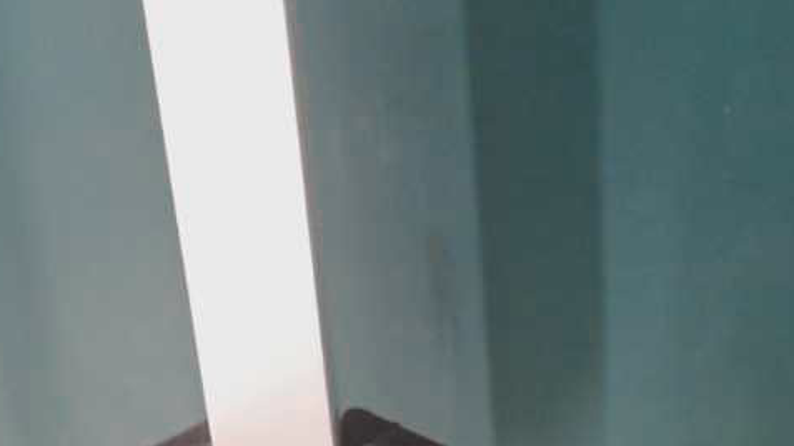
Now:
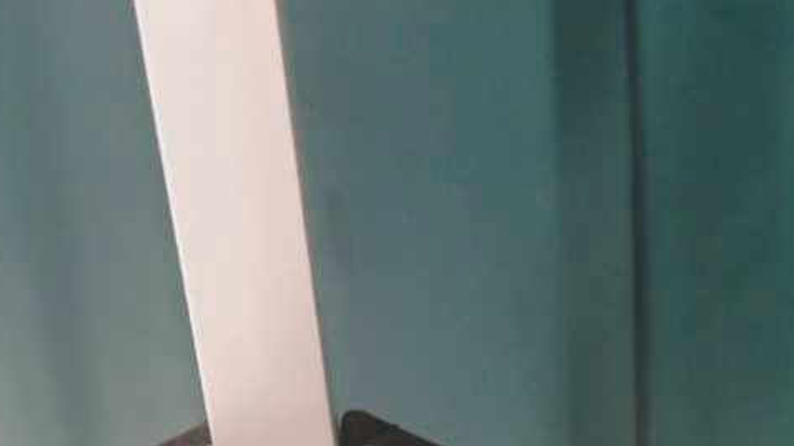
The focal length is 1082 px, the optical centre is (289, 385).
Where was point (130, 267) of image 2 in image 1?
[136, 338]
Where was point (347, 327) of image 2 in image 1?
[458, 431]
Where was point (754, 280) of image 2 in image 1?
out of view
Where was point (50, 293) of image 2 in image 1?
[19, 374]
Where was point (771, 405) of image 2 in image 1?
out of view
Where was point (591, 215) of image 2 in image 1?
out of view
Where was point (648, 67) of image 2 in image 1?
out of view
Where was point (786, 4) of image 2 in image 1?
out of view
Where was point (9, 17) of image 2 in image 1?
out of view
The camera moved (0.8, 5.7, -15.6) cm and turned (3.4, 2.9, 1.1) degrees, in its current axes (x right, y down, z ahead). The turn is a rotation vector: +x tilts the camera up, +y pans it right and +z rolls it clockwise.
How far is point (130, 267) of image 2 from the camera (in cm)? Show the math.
Match in image 1: (136, 338)
Lens distortion: small
Without the rotation = (136, 338) rotated by (-3.4, -2.9, -1.1) degrees = (80, 406)
Disparity in y = 406 - 267 = 139 px
Pixels from centre = 406 - 385 = 21 px
Depth = (focal length × move down - pixels from centre × move ahead) / disparity = (1082 × 5.7 - 21 × (-15.6)) / 139 = (6167.4 - (-327.6)) / 139 = 6495 / 139 = 46.7 cm
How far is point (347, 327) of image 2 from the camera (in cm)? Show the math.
Match in image 1: (458, 431)
Lens distortion: small
Without the rotation = (458, 431) rotated by (-3.4, -2.9, -1.1) degrees = (404, 492)
Disparity in y = 492 - 327 = 165 px
Pixels from centre = 492 - 385 = 107 px
Depth = (focal length × move down - pixels from centre × move ahead) / disparity = (1082 × 5.7 - 107 × (-15.6)) / 165 = (6167.4 - (-1669.2)) / 165 = 7836.6 / 165 = 47.5 cm
